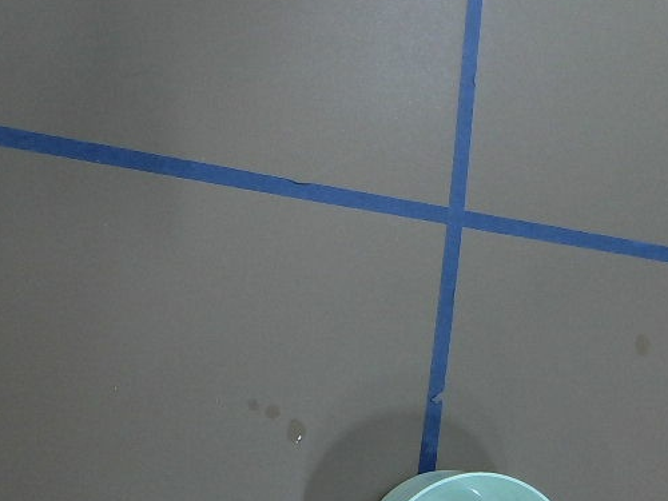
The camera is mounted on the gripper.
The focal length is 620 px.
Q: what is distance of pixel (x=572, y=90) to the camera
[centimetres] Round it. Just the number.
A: 39
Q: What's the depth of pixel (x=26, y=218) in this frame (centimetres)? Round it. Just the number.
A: 31
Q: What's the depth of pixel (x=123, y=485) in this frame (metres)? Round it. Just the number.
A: 0.31
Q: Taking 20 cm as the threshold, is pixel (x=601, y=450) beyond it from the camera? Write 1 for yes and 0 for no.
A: 1
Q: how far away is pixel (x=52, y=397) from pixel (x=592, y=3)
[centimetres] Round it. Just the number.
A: 39
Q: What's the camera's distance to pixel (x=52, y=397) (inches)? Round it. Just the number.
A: 12
